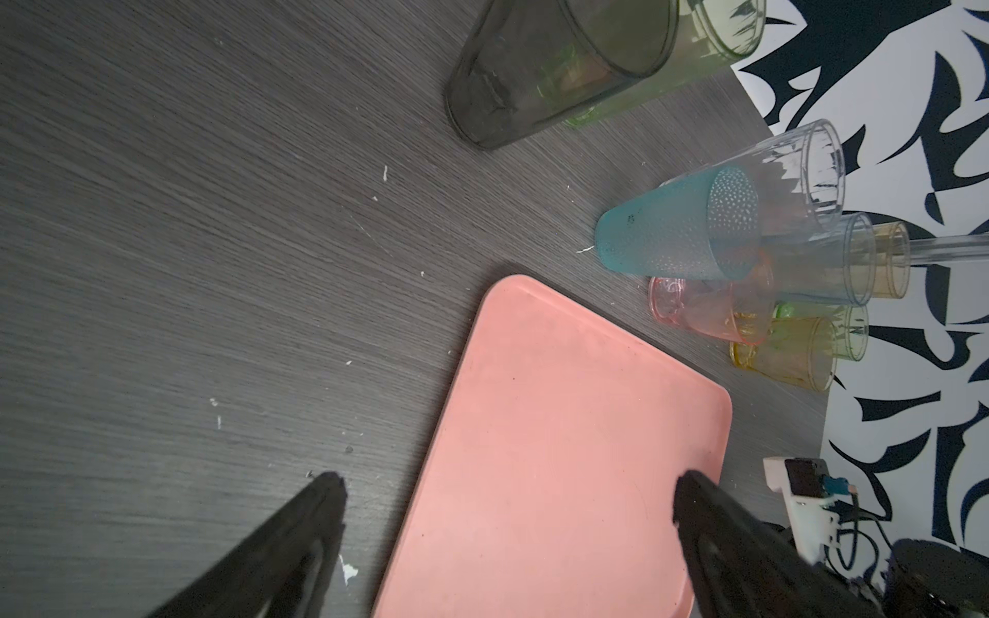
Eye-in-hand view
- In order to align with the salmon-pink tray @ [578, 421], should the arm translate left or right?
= right
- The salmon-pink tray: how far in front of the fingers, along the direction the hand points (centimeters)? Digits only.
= 17.7
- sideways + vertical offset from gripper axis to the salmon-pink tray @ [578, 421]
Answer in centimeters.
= right: 7.0; down: 15.6
